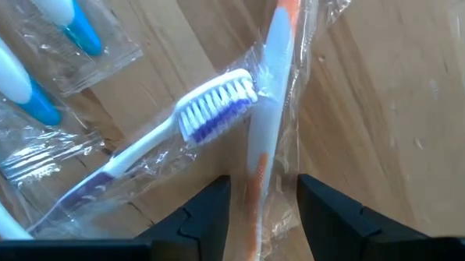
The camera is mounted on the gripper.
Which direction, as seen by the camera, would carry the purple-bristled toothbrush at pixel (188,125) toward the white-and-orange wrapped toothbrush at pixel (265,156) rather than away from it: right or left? right
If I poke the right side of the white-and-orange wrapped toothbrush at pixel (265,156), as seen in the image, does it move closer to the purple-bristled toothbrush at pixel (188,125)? yes
